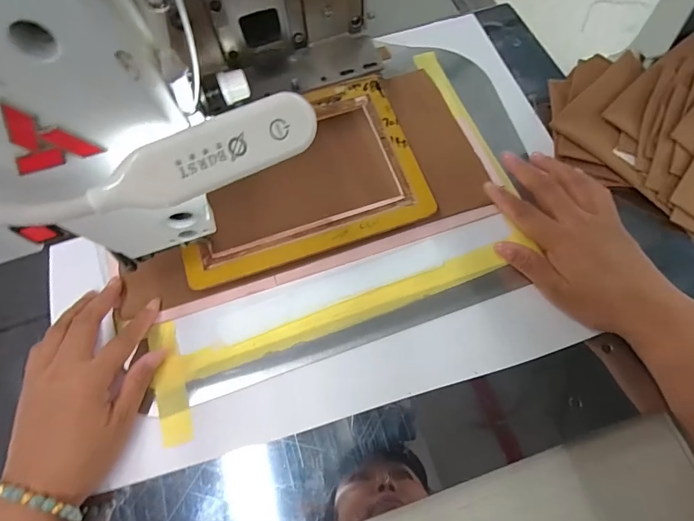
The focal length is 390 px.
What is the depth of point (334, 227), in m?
0.362
